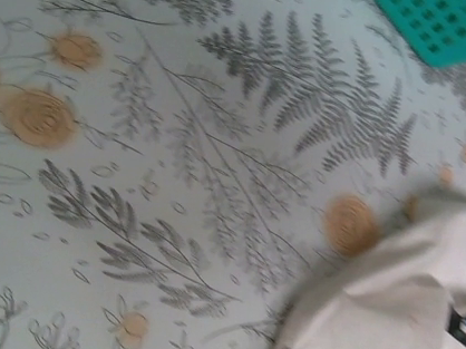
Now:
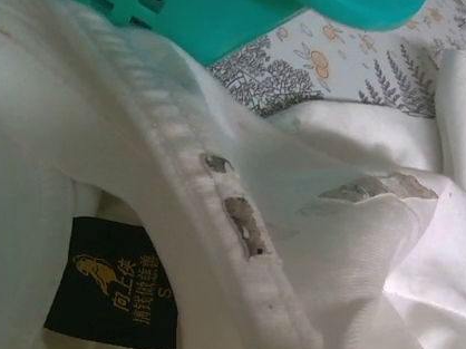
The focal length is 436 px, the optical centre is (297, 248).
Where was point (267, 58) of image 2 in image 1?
out of view
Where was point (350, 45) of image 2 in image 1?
out of view
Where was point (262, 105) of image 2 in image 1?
out of view
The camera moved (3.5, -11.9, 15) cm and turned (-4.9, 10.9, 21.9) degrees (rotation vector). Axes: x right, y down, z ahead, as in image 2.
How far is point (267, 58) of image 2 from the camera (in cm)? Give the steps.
Same point in image 1: out of view, so can't triangulate
Estimated depth ≈ 21.5 cm
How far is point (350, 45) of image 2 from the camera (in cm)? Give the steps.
Same point in image 1: out of view, so can't triangulate
Estimated depth ≈ 25.7 cm
